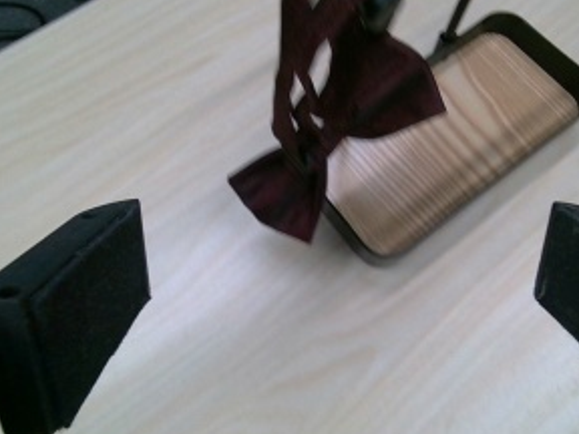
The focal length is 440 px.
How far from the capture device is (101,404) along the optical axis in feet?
0.870

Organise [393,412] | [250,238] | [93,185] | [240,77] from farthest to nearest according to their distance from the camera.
[240,77] → [93,185] → [250,238] → [393,412]

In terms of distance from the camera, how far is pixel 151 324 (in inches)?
11.04

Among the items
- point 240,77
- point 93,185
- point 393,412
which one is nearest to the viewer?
point 393,412

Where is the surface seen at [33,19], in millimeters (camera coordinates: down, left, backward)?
(-543, 701, -1229)

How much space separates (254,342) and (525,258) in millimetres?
184

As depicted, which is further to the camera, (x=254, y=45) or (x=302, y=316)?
(x=254, y=45)

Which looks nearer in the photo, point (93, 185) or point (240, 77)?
point (93, 185)

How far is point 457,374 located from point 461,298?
0.153ft

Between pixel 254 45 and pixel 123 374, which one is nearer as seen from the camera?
pixel 123 374

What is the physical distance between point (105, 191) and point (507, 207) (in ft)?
0.921

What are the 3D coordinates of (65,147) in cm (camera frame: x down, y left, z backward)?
(-5.1, 16.6, -33.2)

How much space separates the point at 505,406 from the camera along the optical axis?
248 mm

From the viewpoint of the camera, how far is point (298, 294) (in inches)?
11.05

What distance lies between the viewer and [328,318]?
0.274 m

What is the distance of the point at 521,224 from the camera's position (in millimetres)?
286

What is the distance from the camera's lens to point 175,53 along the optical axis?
0.356 meters

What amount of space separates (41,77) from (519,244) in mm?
380

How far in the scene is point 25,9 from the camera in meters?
1.242

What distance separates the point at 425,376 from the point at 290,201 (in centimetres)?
13.3

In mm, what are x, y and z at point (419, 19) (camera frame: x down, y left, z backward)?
(-163, -107, -353)

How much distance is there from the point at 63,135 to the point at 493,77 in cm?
32.4

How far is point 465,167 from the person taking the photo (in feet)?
0.962
